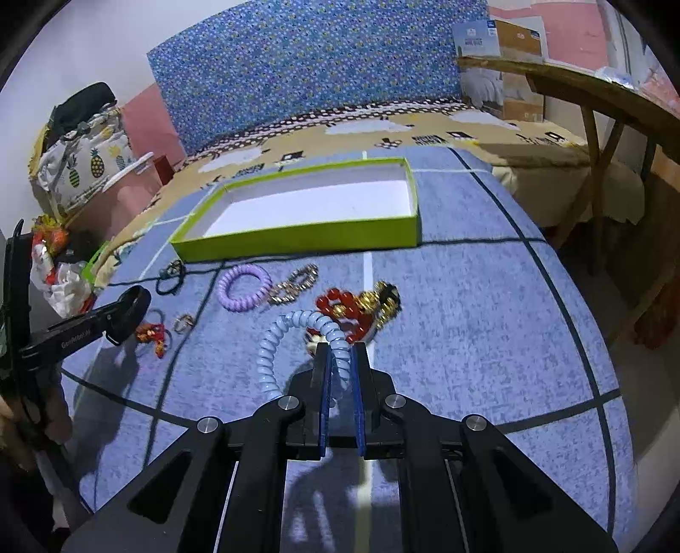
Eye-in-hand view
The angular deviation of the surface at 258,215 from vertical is 90 deg.
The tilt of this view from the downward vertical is 47 deg.
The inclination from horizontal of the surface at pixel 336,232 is 89 deg.
